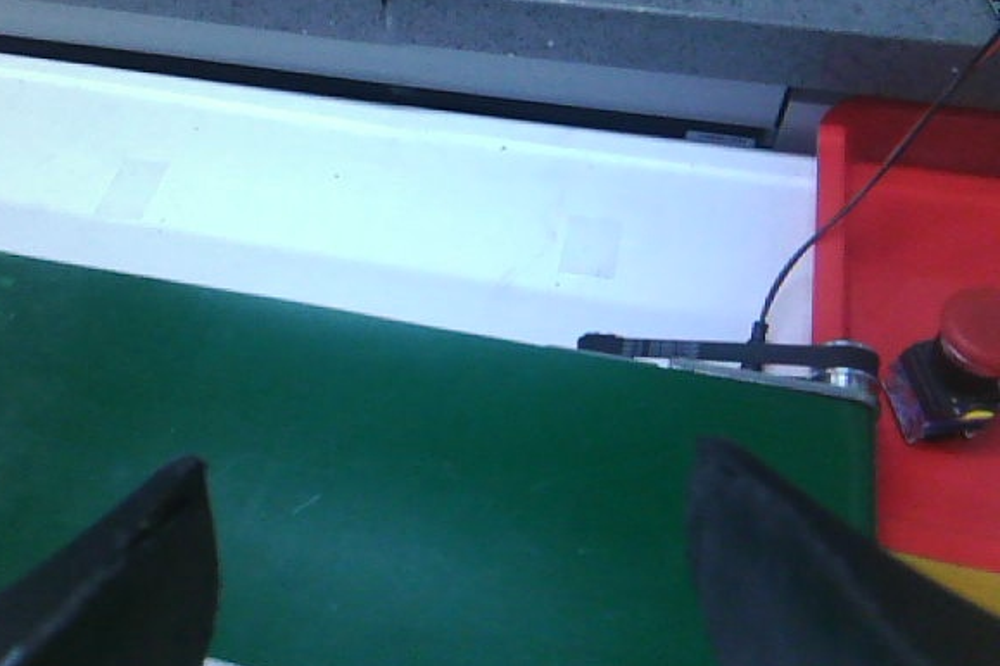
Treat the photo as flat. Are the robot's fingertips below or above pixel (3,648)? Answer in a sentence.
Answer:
The robot's fingertips appear above pixel (3,648) in the photo.
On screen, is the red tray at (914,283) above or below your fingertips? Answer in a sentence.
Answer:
The red tray at (914,283) appears above the fingertips in the camera image.
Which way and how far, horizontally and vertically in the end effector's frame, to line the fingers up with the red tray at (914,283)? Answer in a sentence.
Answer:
The alignment correction needed for the red tray at (914,283) in the gripper's own frame is 232 mm to the right and 82 mm down.
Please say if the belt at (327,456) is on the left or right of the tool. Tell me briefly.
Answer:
Should be left.
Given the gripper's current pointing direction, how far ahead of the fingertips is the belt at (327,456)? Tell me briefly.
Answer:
Roughly 186 mm.
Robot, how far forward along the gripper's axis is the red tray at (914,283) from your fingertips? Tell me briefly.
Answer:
The red tray at (914,283): 308 mm.
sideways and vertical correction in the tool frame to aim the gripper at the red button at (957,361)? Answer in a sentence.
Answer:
The gripper should go 199 mm to the right and 78 mm down.
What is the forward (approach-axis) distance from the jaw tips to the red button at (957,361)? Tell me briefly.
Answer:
209 mm along the approach axis.
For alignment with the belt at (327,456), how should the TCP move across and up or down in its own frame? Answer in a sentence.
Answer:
Aligning the claw with the belt at (327,456) in the gripper frame takes 49 mm to the left and 108 mm down.
